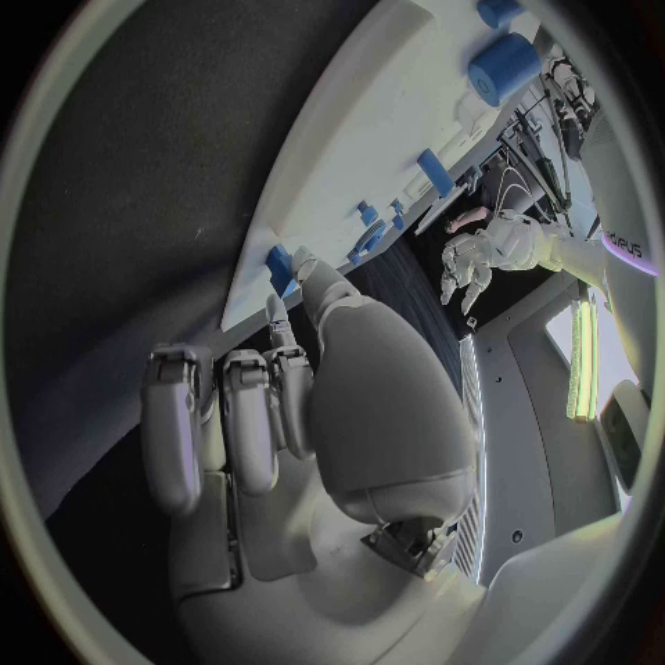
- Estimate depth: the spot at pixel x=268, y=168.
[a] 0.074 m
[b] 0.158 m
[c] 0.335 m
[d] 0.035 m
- a
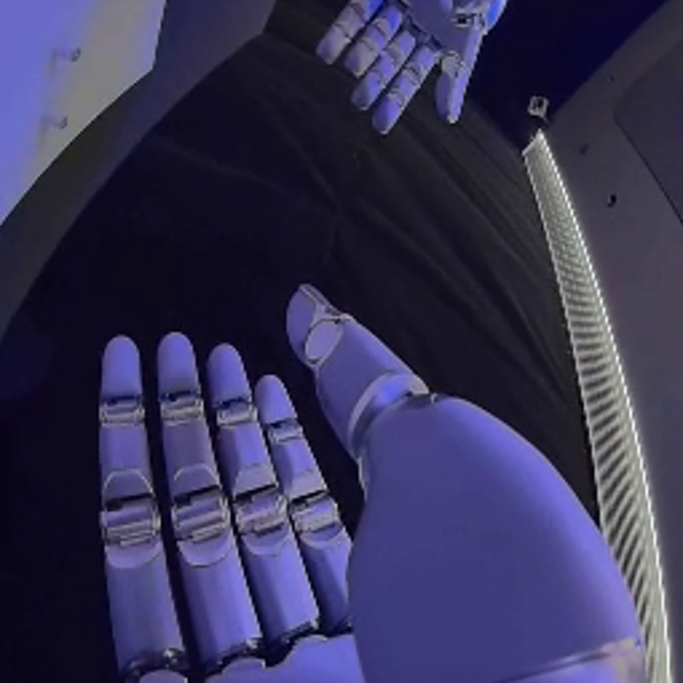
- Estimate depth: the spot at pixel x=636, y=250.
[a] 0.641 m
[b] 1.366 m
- b
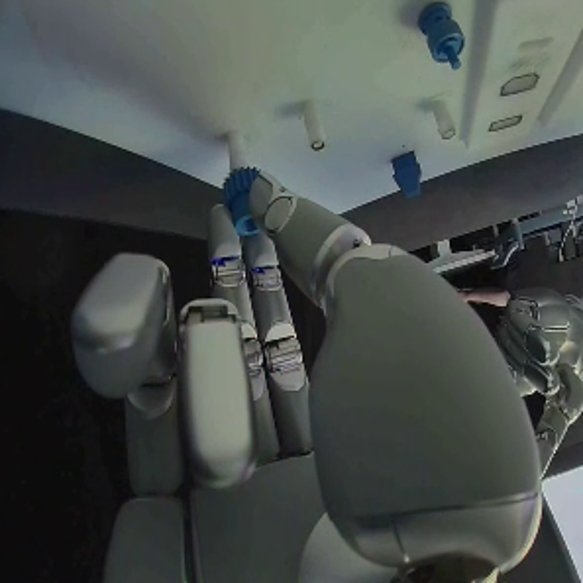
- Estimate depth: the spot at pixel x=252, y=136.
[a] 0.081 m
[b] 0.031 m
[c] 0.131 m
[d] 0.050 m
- c
